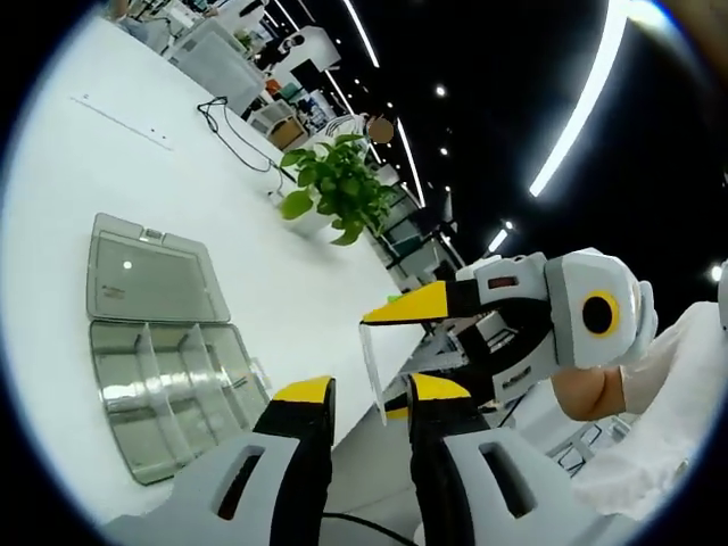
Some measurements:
The distance from the camera to pixel (524, 185) is 2.870 m.
Pixel (332, 152) is at a depth of 0.604 m.
From where the picture was taken, pixel (336, 87) is about 4.259 m away.
In camera coordinates, pixel (397, 449) has a depth of 0.303 m.
The camera sees pixel (363, 209) at a depth of 0.619 m.
Measured from the camera, the closer of pixel (347, 254) and pixel (403, 181) is pixel (347, 254).
